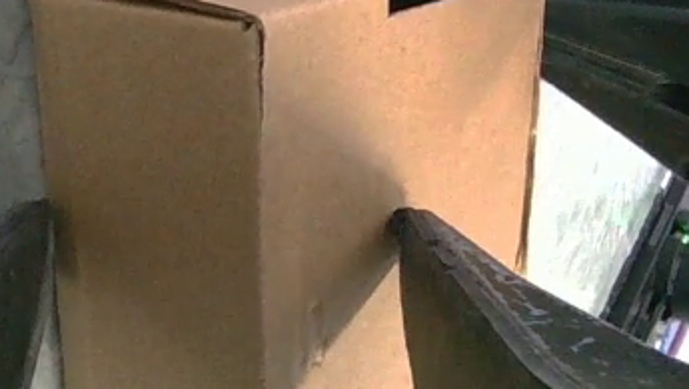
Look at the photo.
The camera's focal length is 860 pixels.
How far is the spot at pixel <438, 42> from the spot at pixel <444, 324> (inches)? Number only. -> 2.1
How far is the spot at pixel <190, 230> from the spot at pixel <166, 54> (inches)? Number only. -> 1.0
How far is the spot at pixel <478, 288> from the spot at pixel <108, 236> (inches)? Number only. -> 2.5
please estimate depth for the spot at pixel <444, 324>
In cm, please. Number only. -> 11.7
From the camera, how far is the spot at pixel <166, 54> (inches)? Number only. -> 4.7
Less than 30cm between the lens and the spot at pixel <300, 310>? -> yes
